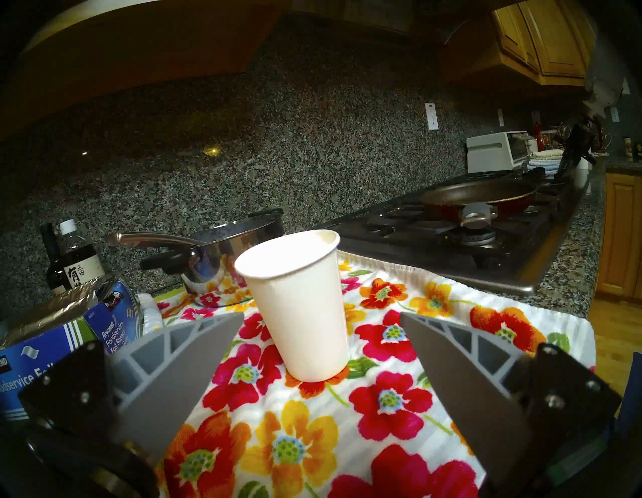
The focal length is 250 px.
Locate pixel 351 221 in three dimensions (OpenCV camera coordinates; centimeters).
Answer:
(8.4, -7.6, 63.9)

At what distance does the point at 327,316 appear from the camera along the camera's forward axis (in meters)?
0.171

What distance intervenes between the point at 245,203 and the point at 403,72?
2.596 ft

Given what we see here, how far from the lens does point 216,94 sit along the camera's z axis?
0.538 meters

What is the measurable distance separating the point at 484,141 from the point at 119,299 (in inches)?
54.00

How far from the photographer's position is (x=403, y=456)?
0.118m

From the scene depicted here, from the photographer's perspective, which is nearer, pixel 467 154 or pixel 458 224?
pixel 458 224

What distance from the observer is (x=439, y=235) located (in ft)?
1.288

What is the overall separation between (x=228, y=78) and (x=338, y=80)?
0.341 metres

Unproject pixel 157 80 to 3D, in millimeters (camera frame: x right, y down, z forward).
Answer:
(-365, -378, 459)

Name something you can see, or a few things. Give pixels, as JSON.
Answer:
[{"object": "white paper water cup", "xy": [298, 305]}]

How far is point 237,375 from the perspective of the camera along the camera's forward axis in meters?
0.210

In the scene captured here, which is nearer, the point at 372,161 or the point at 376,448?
the point at 376,448

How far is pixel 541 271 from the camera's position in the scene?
24.8 cm

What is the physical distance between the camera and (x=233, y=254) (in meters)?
0.339

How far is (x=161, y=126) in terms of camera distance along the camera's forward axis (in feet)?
1.600

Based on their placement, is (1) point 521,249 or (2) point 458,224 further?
(2) point 458,224

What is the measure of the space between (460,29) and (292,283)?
1319 mm
